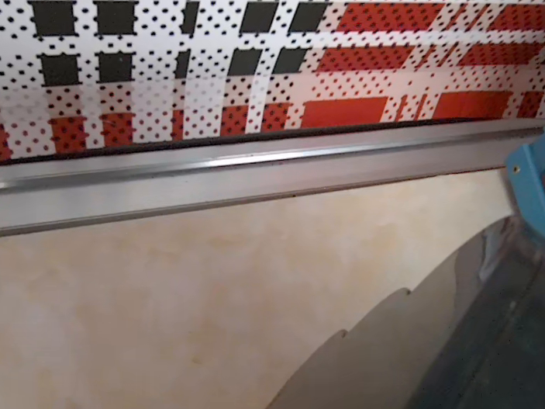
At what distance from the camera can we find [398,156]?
0.41 metres

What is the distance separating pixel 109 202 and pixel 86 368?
10.1 centimetres

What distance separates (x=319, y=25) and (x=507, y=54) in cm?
16.7

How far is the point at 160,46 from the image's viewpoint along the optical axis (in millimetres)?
309

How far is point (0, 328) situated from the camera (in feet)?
0.84

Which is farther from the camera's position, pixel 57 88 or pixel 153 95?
pixel 153 95

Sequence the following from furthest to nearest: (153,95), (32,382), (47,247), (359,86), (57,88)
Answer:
(359,86) → (153,95) → (57,88) → (47,247) → (32,382)

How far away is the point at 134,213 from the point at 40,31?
104 mm

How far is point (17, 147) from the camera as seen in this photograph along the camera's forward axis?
0.32 m

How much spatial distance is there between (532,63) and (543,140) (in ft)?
0.29

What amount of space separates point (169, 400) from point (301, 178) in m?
0.17

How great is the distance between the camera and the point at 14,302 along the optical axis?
10.45 inches

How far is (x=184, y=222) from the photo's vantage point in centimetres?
31.6

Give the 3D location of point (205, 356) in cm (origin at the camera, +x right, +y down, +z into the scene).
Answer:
(-3.7, 8.0, 28.3)

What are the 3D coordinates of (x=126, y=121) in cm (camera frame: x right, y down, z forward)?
(-9.4, -4.8, 34.2)

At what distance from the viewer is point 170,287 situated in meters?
0.29

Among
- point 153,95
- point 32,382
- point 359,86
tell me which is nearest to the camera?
point 32,382

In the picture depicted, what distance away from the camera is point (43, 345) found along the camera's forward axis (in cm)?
26.0

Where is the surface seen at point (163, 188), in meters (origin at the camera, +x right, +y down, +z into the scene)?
(-0.071, -0.008, 0.339)

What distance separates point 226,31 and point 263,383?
188mm

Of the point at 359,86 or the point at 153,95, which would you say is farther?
the point at 359,86

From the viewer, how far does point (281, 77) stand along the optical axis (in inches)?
14.36

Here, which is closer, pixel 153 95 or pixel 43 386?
pixel 43 386
